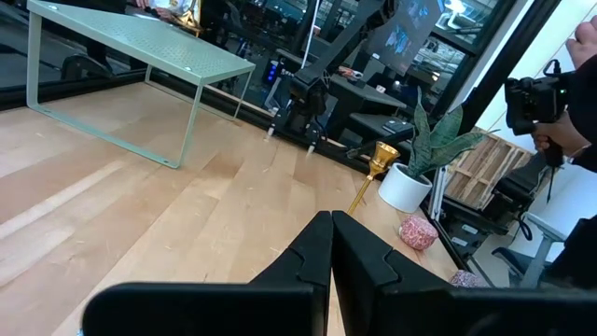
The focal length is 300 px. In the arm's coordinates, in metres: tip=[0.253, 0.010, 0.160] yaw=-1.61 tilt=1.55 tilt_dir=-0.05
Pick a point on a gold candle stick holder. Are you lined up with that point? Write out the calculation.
Gold candle stick holder: at (386, 153)
Where the gripper would land if lowered vertically: below the picture
Error right in the picture ≈ 0.136 m
Error up in the picture ≈ 0.329 m
Picture right, in the arm's axes = (cos(yaw), sin(yaw)) = (cos(-1.61), sin(-1.61)) = (-0.039, -0.999)
Picture up, in the arm's axes = (-sin(yaw), cos(yaw)) = (0.999, -0.039)
Move = error right * picture right + error up * picture up = 0.136 * (-0.039, -0.999) + 0.329 * (0.999, -0.039) = (0.323, -0.149) m
Target = tip + move = (0.253, 0.010) + (0.323, -0.149) = (0.576, -0.139) m
Length of the move = sqrt(0.323^2 + (-0.149)^2) = 0.356 m
Lined up (within 0.02 m)? 0.356 >= 0.02, so no
